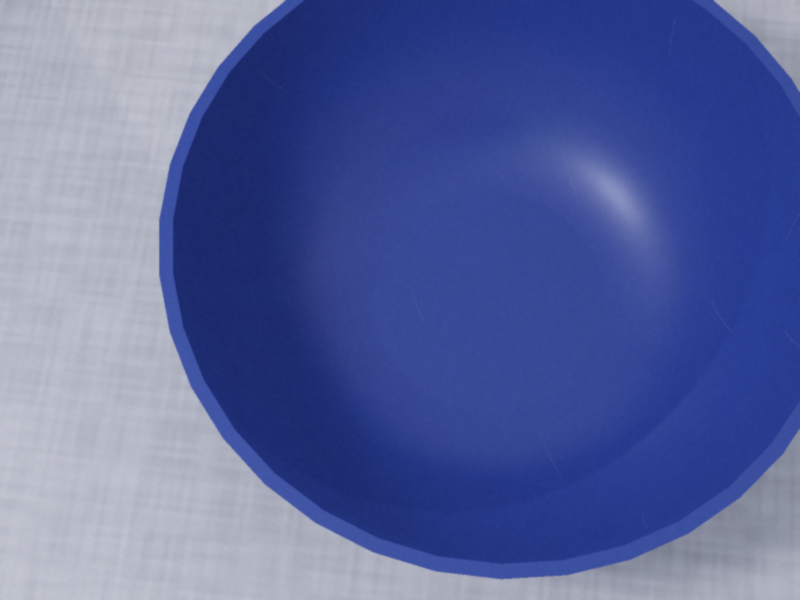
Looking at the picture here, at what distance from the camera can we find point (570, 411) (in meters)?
0.301

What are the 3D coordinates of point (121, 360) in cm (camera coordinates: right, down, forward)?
(-7.1, 1.5, 31.2)

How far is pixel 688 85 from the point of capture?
0.971ft

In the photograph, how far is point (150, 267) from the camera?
319 millimetres

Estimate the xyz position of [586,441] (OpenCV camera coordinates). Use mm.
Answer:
(45, 34, 295)

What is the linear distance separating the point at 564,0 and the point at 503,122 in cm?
3.7

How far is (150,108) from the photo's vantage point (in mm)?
334

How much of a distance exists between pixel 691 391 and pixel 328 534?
0.308 feet

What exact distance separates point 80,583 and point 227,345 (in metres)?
0.071

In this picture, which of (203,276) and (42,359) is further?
(42,359)

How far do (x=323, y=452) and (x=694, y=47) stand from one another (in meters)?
0.129

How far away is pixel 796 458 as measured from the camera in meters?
0.302

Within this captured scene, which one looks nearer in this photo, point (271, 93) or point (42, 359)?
point (271, 93)

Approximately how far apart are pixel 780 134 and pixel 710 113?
0.021 meters

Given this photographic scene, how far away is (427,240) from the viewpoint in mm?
317

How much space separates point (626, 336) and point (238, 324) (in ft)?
0.319

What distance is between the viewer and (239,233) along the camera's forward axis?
0.292 metres

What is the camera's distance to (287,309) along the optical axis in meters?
0.301

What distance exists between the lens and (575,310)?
12.21 inches

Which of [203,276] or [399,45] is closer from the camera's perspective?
[203,276]

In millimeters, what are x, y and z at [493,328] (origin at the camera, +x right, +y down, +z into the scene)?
(24, 7, 309)
